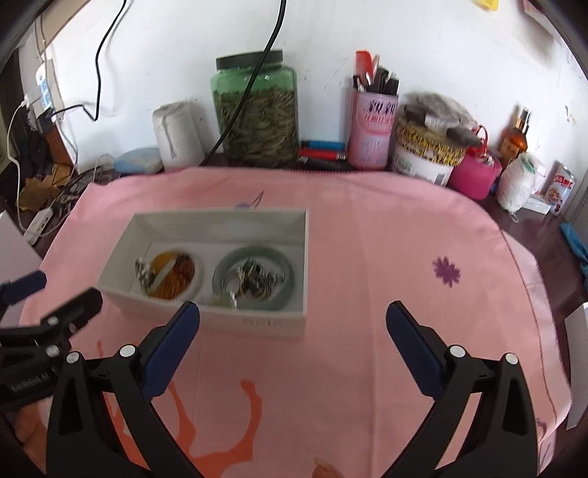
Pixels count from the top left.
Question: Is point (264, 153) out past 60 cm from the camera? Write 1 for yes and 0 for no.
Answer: 0

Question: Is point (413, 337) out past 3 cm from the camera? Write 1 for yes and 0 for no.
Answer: 1

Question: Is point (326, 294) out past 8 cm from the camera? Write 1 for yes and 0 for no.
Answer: 1

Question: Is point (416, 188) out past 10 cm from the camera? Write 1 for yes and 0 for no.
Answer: 1

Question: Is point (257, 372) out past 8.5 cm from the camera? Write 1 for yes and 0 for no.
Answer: 1

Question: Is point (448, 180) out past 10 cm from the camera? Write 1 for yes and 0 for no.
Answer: 1

